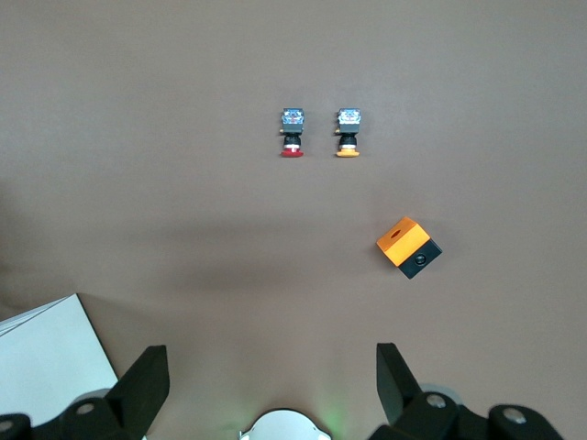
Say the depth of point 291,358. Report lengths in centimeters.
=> about 70.4 centimeters
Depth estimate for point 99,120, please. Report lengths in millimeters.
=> about 629 millimeters
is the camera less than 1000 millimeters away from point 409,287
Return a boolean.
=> true
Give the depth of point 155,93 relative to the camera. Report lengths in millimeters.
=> about 617 millimeters
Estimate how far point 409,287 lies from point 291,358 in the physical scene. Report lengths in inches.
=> about 10.7 inches
